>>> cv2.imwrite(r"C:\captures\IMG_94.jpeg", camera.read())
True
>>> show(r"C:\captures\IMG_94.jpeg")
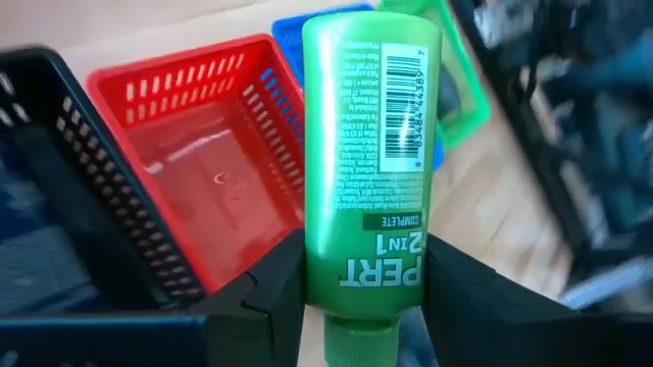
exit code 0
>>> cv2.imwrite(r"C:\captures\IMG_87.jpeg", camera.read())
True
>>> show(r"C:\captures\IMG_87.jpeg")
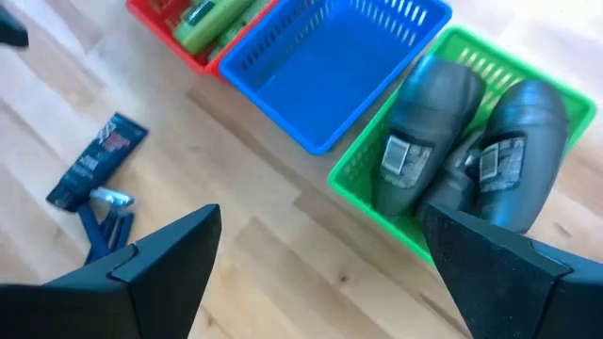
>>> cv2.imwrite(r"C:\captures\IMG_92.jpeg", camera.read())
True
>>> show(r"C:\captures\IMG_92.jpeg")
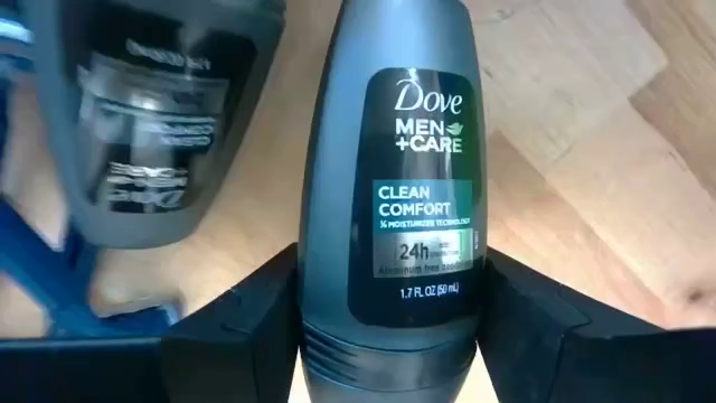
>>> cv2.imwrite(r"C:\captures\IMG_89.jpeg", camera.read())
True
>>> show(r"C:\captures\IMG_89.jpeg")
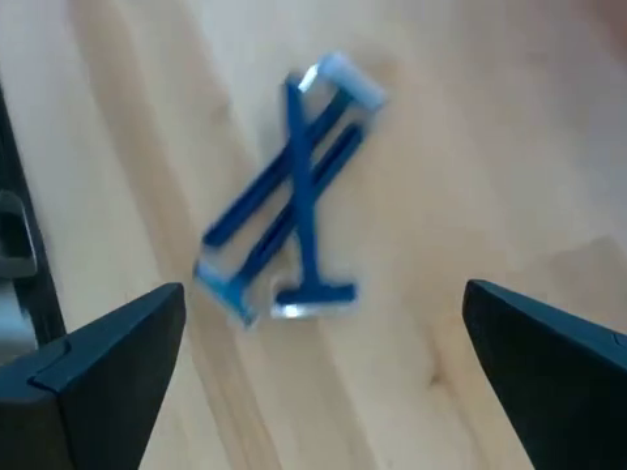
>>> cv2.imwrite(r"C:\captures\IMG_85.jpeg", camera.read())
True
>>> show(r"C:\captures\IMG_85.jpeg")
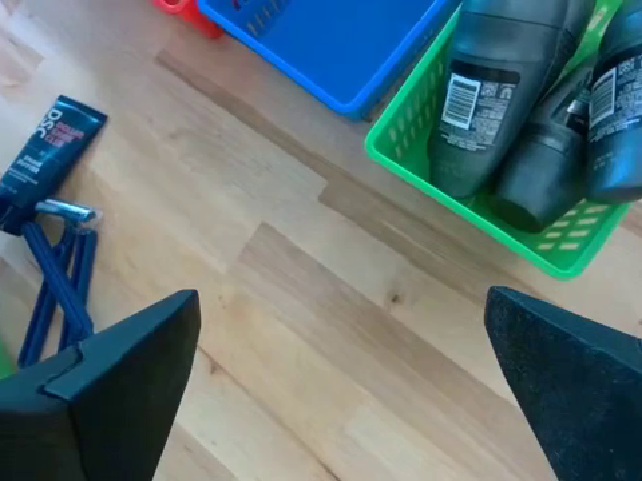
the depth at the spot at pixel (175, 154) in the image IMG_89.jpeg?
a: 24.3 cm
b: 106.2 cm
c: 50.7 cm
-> a
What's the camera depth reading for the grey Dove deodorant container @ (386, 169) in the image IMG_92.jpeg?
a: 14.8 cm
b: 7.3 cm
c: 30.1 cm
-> b
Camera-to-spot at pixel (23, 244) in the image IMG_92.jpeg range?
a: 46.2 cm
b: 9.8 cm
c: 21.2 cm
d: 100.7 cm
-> b
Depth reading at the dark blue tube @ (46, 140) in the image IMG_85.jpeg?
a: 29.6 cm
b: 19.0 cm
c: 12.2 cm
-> a
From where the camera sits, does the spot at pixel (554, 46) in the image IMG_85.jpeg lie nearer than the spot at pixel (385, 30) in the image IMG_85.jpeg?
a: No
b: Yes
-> b
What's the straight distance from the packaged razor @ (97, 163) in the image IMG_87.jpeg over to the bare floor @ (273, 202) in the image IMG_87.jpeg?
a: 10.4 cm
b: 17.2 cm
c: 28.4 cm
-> b
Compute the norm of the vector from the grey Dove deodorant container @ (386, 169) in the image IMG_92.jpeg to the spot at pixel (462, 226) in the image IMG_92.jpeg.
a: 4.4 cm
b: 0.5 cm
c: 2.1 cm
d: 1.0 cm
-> c
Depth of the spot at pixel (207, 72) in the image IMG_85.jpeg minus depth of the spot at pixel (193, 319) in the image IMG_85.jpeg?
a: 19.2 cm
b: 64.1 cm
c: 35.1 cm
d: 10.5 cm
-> a
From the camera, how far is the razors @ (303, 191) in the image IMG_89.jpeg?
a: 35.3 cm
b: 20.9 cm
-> b
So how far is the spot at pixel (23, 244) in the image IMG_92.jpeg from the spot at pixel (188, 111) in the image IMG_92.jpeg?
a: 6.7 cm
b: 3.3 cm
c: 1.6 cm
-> a
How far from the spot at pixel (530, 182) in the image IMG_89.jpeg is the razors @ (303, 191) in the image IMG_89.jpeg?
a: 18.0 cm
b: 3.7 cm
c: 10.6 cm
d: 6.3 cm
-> c
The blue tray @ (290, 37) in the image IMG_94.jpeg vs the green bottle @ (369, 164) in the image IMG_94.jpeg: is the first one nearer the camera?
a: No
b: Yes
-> a
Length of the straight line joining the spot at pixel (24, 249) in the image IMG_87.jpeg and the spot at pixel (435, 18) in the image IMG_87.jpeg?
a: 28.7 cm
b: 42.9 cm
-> b
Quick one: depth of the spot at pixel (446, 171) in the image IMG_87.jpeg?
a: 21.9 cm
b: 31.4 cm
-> a
